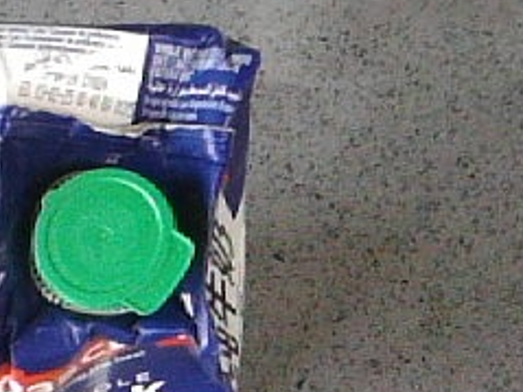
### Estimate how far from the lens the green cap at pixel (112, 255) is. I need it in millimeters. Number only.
233

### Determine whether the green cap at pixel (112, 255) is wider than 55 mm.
no

